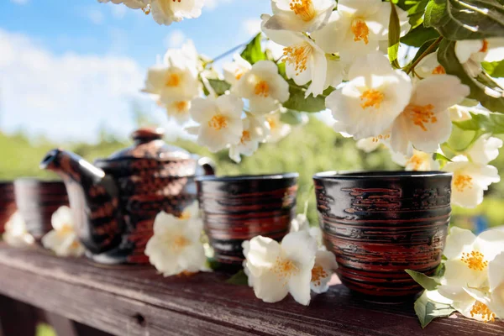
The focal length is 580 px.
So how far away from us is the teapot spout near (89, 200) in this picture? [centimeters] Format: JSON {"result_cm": 45.6}
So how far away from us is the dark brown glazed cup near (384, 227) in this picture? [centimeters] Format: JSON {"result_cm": 32.6}
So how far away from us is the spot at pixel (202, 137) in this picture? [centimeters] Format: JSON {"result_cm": 38.8}
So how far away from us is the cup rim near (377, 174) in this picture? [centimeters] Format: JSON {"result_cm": 38.1}
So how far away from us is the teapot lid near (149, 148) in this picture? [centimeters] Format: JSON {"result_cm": 47.8}
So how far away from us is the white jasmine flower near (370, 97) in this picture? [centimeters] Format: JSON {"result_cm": 29.2}
